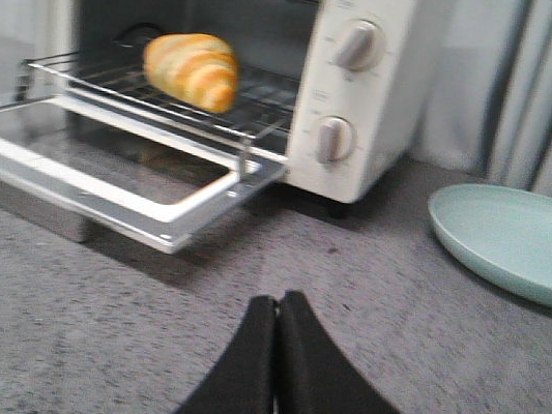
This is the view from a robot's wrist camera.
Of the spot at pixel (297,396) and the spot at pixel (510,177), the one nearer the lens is the spot at pixel (297,396).
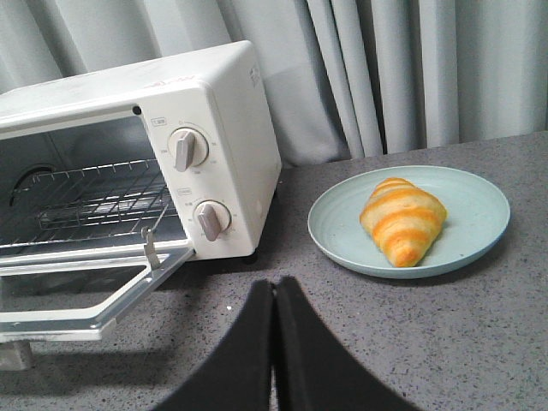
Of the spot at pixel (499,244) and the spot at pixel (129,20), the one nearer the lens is the spot at pixel (499,244).
